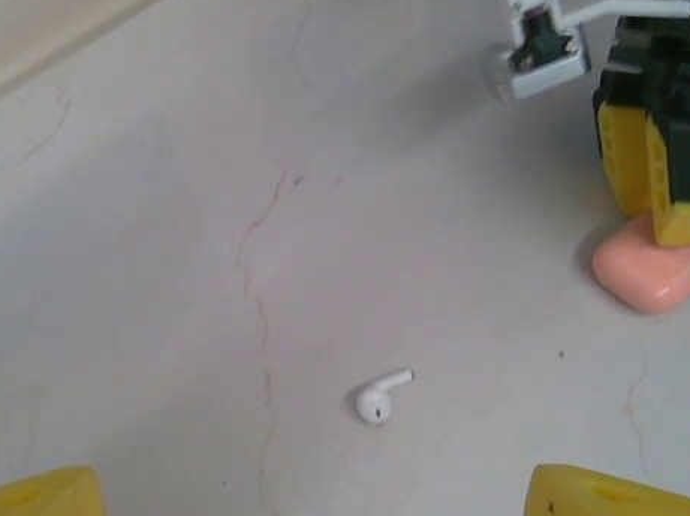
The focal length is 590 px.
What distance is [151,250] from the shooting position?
0.331 m

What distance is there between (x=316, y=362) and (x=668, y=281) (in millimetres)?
171

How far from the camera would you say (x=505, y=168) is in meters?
0.356

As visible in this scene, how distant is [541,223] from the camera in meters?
0.332

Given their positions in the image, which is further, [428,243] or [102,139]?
[102,139]

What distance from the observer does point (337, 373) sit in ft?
0.933

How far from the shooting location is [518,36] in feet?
0.839

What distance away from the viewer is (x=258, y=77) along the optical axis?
414mm

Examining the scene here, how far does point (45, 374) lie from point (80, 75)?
241 mm

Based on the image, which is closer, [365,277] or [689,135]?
[689,135]

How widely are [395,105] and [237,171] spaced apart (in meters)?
0.113

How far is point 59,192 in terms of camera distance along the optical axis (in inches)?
14.15

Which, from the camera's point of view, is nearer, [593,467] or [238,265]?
[593,467]

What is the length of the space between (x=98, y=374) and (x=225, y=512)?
0.319 feet

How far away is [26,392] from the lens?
0.283 meters

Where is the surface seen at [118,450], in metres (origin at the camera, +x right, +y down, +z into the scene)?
(-0.106, 0.090, 0.265)

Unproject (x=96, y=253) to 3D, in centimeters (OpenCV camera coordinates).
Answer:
(-14.4, -0.3, 33.1)

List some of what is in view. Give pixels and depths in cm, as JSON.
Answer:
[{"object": "tabletop", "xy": [124, 293], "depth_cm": 31.5}]
